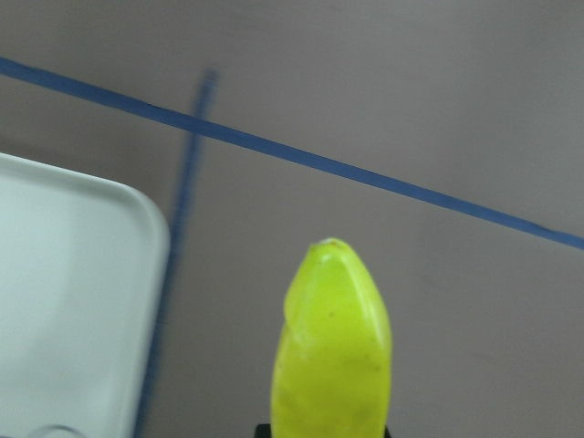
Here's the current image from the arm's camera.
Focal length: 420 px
[INFO] the surface at [76, 367] distance from lens: 27 centimeters.
[INFO] the surface at [327, 369] distance from lens: 12 centimeters.
[INFO] the surface at [57, 47] distance from lens: 26 centimeters.
[INFO] the surface at [348, 43] distance from lens: 31 centimeters.
